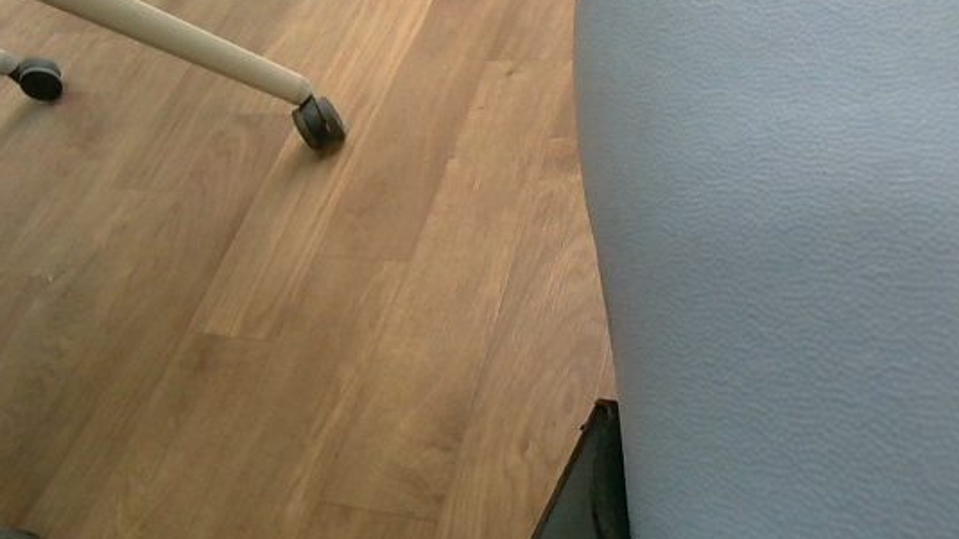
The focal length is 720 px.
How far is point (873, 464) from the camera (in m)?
0.06
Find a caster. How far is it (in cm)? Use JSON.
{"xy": [38, 76], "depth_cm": 96.9}
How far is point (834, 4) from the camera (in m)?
0.07
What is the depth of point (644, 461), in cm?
7.0
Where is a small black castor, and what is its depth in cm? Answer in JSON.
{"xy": [316, 119], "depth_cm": 79.3}
